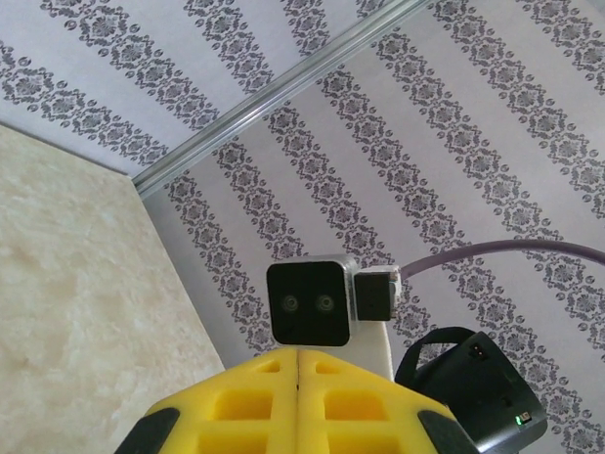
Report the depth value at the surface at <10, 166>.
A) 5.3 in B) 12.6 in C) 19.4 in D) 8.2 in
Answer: C
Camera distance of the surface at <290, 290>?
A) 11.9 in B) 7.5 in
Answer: B
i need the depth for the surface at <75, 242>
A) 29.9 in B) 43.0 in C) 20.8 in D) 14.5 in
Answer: C
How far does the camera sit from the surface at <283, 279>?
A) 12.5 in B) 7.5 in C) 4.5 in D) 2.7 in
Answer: B
